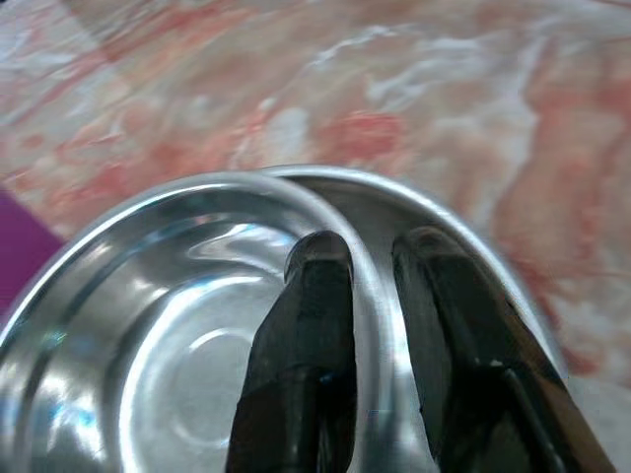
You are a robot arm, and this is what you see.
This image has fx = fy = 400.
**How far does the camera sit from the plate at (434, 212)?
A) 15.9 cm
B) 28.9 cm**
A

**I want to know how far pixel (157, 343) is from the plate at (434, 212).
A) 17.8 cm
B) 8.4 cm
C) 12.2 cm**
C

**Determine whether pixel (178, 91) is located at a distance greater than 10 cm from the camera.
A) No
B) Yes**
B

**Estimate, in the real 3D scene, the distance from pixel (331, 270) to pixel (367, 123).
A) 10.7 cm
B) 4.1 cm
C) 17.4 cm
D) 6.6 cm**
C

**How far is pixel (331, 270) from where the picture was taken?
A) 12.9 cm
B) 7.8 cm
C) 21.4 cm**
B

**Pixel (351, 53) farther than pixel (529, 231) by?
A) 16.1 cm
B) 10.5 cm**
B

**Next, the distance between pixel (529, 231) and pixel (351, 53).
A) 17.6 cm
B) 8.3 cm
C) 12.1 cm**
A

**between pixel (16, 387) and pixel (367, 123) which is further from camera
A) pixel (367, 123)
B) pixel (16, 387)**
A

